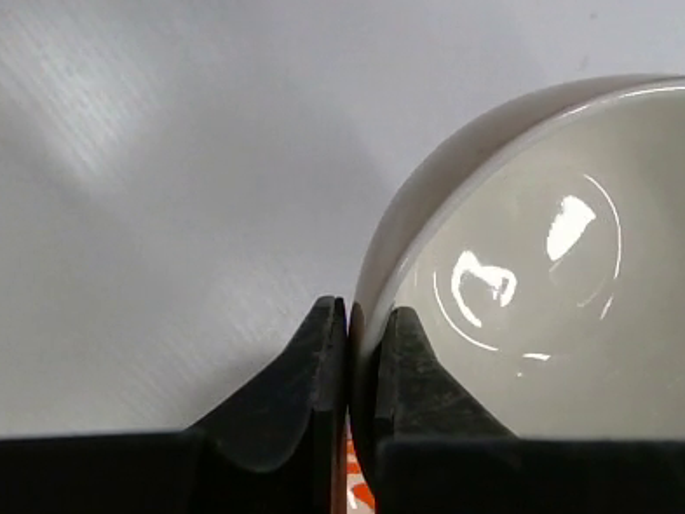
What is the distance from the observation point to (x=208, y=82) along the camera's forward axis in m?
0.292

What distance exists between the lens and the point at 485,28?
1.121ft

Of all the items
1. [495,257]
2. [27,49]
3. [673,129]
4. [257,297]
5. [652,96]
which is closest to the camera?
[652,96]

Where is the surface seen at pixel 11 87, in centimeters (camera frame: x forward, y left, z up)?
(26.4, 12.4, 6.4)

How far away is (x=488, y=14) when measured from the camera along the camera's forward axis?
341 mm

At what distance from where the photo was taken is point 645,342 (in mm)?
175

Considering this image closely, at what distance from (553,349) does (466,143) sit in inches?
3.08

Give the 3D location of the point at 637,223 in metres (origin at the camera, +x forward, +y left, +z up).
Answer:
(0.168, -0.075, 0.008)

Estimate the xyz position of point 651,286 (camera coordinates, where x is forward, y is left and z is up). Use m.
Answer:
(0.173, -0.081, -0.008)

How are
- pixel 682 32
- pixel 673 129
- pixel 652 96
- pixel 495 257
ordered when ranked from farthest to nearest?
pixel 682 32, pixel 495 257, pixel 673 129, pixel 652 96

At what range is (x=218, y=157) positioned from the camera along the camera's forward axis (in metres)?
0.300

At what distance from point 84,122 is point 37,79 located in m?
0.023

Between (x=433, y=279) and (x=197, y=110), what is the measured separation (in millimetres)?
166

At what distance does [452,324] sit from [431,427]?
93 millimetres

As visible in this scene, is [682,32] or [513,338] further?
[682,32]

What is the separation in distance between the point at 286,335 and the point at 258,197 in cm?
6.7

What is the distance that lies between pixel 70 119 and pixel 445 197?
0.686 feet

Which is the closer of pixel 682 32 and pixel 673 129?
pixel 673 129

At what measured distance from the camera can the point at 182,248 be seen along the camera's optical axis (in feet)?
0.986

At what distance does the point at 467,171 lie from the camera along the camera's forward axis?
11.1 centimetres

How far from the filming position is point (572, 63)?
369 millimetres

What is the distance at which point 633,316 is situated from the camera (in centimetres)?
17.6

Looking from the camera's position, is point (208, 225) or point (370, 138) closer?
point (208, 225)
